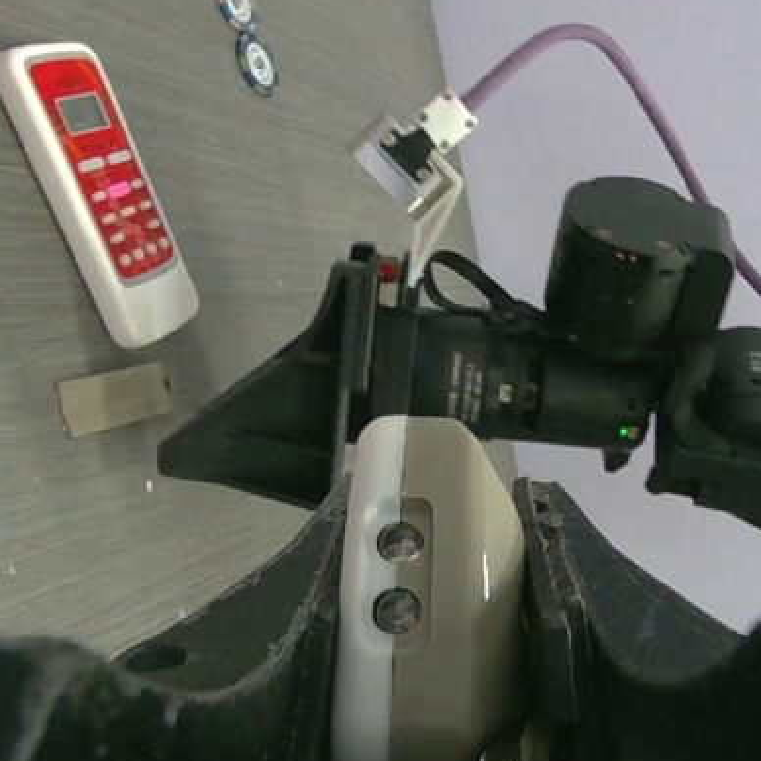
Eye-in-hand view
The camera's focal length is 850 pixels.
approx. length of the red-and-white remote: 13.1 centimetres
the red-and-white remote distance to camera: 35.2 centimetres
